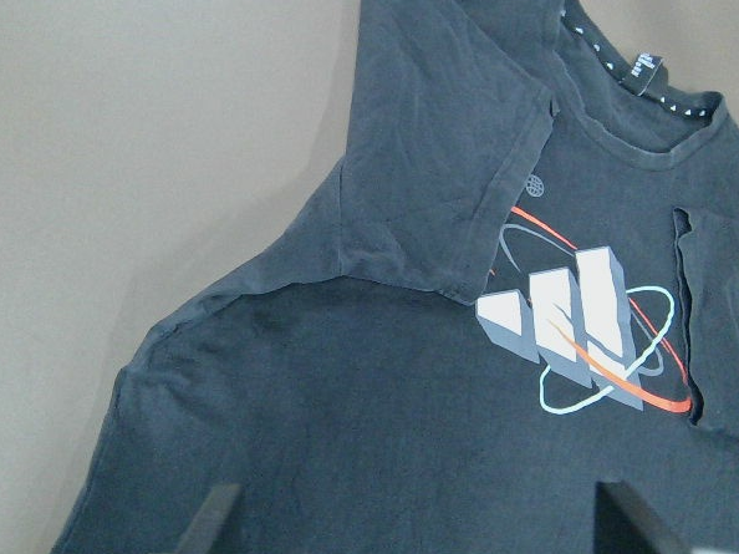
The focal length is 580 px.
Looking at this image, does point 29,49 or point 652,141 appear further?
point 652,141

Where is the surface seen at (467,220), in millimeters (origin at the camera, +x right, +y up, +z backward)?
(69, 40, -410)

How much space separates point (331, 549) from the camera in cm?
32.0

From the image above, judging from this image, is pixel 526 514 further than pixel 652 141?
No

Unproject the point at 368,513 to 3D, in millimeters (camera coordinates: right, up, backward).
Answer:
(0, -137, -334)

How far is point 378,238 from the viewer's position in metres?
0.373

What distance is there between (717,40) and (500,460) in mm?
490

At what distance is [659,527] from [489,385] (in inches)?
10.95

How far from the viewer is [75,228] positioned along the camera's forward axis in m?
0.311

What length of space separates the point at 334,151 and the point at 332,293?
9.9 centimetres

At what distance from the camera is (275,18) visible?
393 mm

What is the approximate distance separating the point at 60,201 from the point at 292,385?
16.0 centimetres

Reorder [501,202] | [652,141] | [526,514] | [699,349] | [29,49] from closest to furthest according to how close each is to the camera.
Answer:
[29,49] → [526,514] → [501,202] → [699,349] → [652,141]

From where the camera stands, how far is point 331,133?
0.390 metres

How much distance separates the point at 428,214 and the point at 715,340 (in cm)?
28.4

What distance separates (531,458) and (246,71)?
318 mm

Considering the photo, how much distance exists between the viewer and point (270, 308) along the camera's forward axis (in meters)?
0.333

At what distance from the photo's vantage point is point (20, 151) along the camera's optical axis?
31.0 centimetres

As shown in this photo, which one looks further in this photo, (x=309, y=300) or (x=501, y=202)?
(x=501, y=202)

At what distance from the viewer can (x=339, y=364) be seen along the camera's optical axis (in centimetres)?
34.4

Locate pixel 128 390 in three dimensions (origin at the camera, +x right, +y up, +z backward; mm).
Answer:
(-121, -57, -291)

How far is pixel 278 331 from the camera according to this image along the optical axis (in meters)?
0.332

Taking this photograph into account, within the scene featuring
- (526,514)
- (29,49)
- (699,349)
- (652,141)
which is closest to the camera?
(29,49)
